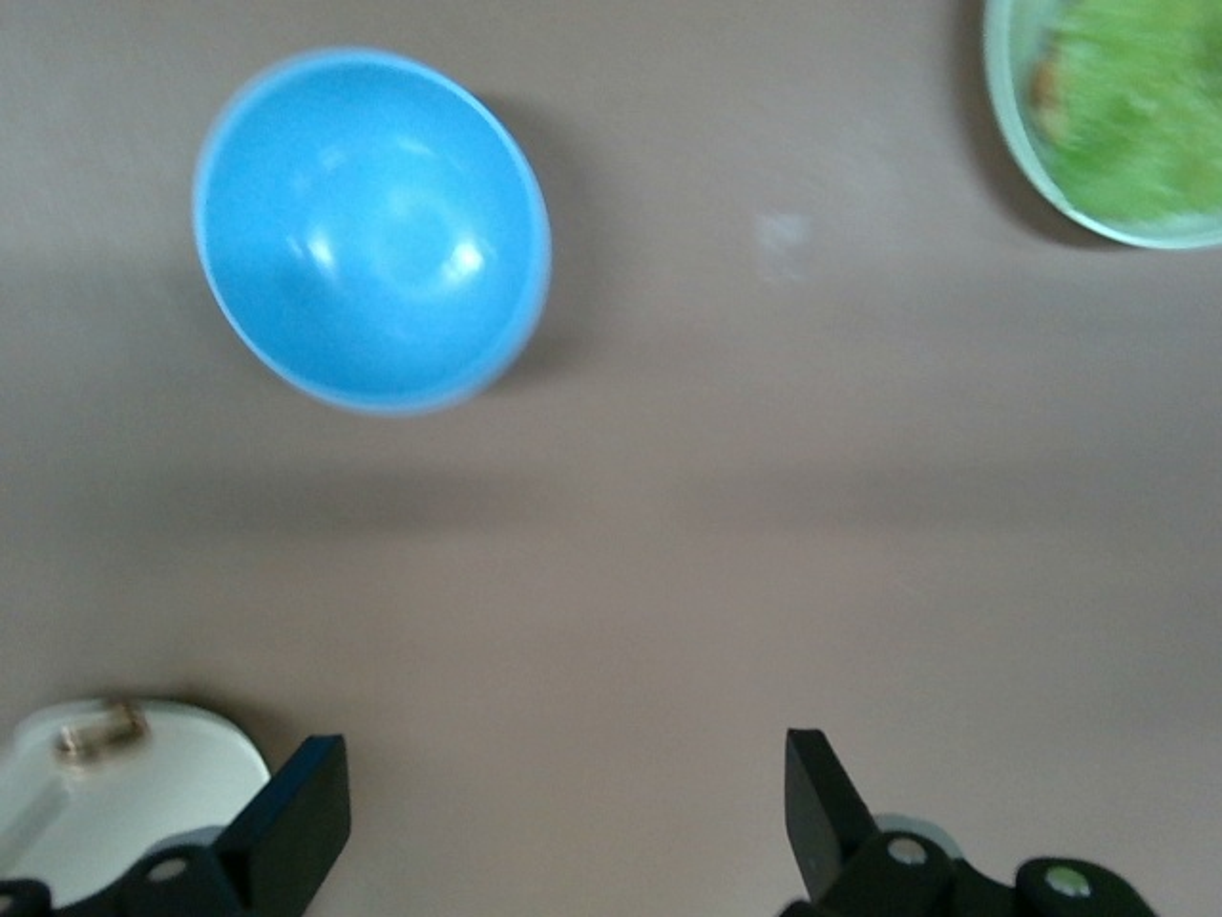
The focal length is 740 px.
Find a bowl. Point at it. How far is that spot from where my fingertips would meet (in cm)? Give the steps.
Where the fingertips would meet: at (570, 746), depth ≈ 16.4 cm
Bowl: at (375, 237), depth ≈ 33.4 cm
Forward = object depth - fingertip depth = 33.4 - 16.4 = 17.0 cm
Right of the fingertips ≈ -9.9 cm
Down from the fingertips ≈ -16.6 cm
Straight-line distance = sqrt(forward^2 + right^2 + down^2) = sqrt(17.0^2 + (-9.9)^2 + (-16.6)^2) = 25.7 cm
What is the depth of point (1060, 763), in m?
0.459
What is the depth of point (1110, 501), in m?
0.405
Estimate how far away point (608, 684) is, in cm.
42.3
